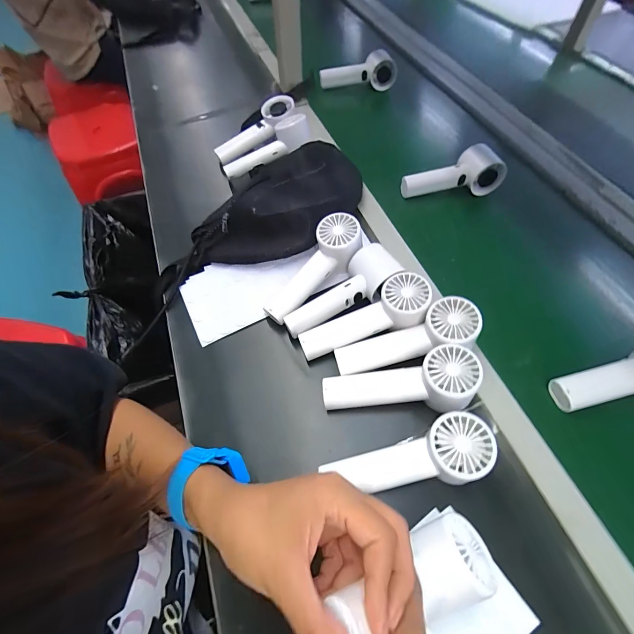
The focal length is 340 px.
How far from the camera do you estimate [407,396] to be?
1.115ft

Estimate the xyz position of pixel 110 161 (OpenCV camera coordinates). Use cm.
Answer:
(-69.0, -52.2, 115.1)

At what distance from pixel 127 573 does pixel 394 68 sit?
2.875ft

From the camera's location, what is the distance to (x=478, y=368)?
1.026 feet

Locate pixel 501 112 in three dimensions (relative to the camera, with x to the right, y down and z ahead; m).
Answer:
(0.368, -0.407, 0.658)

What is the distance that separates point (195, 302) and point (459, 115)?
65.8 cm

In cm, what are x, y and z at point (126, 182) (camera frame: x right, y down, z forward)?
(-66.5, -47.0, 120.0)

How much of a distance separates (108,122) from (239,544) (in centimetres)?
155.4

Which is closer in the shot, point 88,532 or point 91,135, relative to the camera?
point 88,532

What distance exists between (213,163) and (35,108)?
7.007 ft

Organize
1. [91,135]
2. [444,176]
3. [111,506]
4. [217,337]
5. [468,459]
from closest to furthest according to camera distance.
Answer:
1. [111,506]
2. [468,459]
3. [217,337]
4. [444,176]
5. [91,135]

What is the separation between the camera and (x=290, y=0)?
63.4cm

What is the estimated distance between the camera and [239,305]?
42.7 cm

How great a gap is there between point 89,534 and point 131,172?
125.9 centimetres

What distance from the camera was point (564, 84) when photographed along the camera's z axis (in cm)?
79.5

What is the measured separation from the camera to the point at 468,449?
0.28 meters

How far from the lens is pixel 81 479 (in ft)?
0.68

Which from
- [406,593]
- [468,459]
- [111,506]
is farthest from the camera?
[468,459]

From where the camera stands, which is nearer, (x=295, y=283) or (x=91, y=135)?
(x=295, y=283)

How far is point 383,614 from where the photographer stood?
0.17m

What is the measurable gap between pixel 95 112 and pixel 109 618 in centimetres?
158.7

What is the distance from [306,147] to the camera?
50.1cm

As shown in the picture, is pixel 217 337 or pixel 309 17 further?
pixel 309 17
